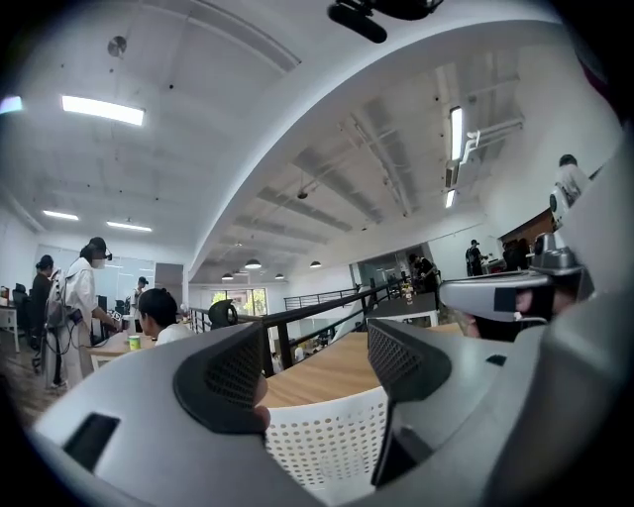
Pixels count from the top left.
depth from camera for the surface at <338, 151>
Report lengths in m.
2.72 m
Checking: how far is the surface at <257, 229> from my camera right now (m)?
5.09 m
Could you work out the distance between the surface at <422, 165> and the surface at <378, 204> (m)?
2.15 m
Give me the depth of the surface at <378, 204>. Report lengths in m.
5.06 m
